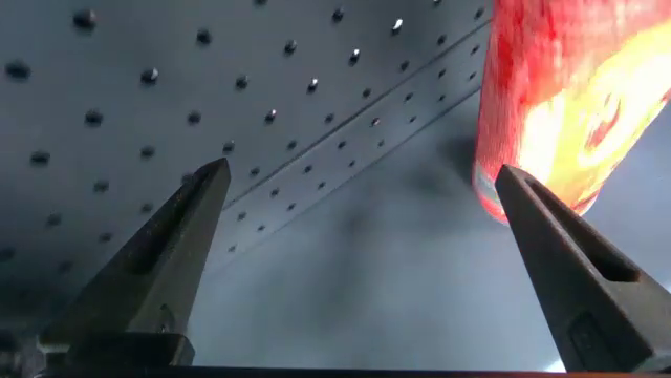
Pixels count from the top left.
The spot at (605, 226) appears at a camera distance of 189 mm.
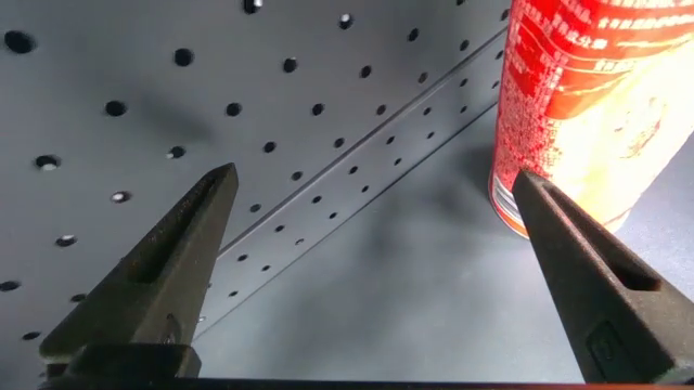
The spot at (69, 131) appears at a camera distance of 101 mm.
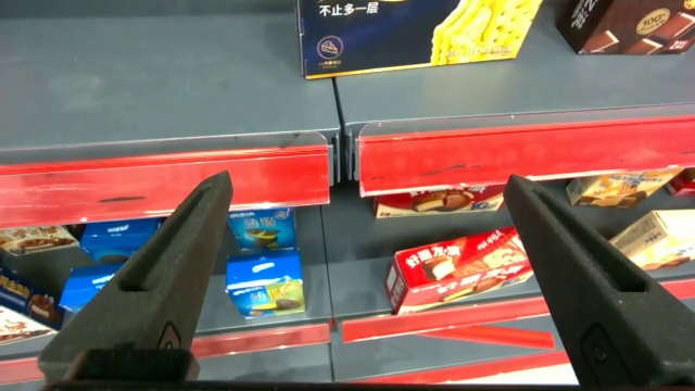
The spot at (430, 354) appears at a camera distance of 579 mm.
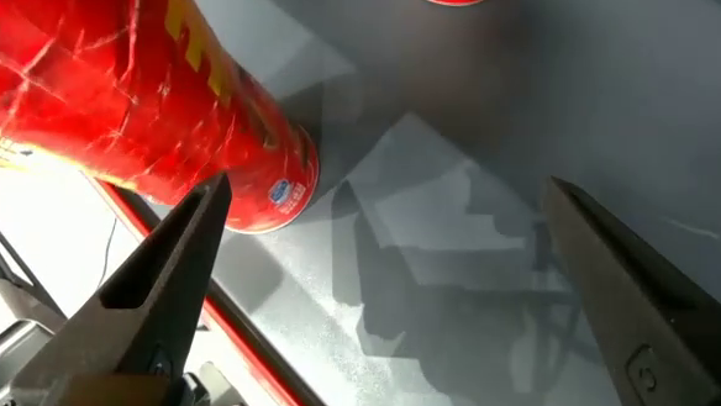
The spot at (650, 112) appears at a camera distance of 219 mm.
